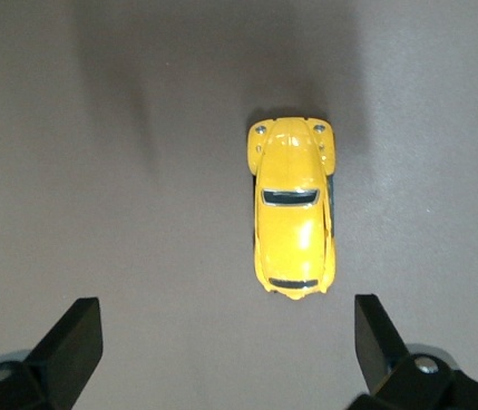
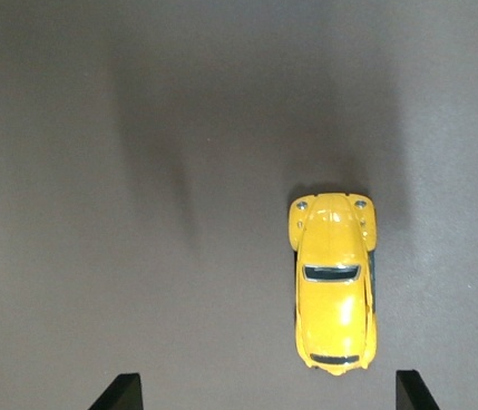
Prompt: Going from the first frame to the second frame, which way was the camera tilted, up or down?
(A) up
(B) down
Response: (A)

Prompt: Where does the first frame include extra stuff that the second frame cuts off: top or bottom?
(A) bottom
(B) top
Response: (A)

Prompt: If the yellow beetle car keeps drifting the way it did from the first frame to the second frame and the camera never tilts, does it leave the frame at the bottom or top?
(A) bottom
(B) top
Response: (A)

